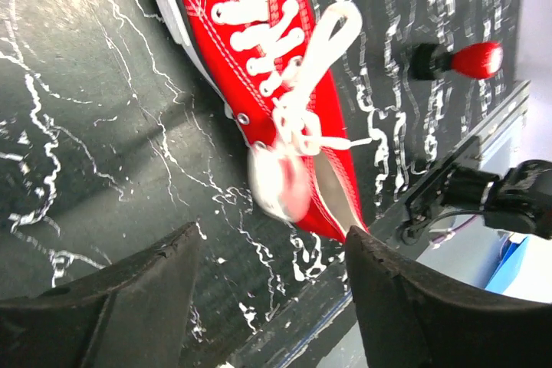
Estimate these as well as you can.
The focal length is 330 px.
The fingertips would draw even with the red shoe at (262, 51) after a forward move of 4 in.
